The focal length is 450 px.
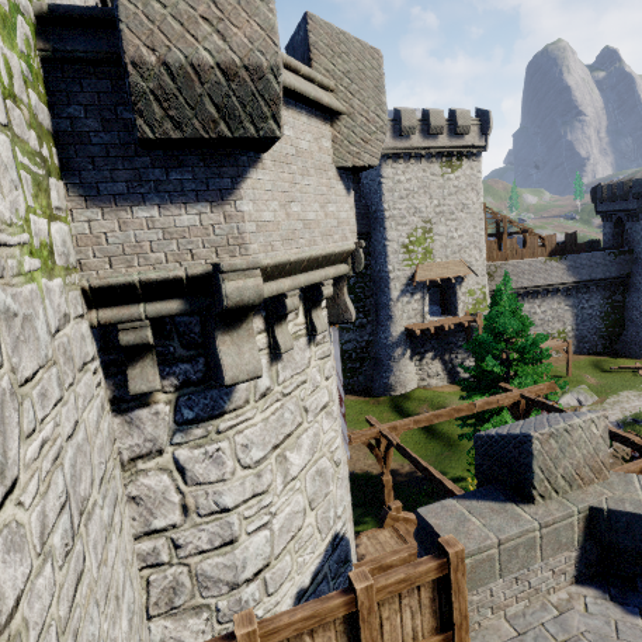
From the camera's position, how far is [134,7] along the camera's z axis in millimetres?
3704

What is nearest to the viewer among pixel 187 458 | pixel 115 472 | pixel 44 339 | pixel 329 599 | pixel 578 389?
pixel 44 339

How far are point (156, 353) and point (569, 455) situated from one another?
17.6 feet

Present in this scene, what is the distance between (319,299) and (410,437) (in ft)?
87.9

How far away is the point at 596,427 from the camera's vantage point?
5946mm

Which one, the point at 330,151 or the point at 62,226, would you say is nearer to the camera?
the point at 62,226

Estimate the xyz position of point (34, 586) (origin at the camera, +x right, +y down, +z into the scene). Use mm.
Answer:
(-1456, 1347, 2482)

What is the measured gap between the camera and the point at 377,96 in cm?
692

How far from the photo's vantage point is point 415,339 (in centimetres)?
3855

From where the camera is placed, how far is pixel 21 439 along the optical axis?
2.55 m

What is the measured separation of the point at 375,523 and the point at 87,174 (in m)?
21.5

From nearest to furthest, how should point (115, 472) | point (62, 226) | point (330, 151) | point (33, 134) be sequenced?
point (33, 134) < point (62, 226) < point (115, 472) < point (330, 151)

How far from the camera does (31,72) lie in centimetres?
370

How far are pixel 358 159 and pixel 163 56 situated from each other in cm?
374

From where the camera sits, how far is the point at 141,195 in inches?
180

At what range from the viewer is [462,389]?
23.2 m

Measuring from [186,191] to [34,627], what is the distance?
3.67 m

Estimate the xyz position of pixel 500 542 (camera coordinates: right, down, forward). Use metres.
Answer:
(2.13, 2.59, 5.34)

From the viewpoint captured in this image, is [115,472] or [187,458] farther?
[187,458]

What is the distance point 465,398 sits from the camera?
20.8 m

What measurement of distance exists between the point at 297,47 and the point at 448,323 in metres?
31.8

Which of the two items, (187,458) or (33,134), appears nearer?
(33,134)

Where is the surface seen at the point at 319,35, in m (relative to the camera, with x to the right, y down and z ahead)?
(-0.01, -4.30, 6.51)
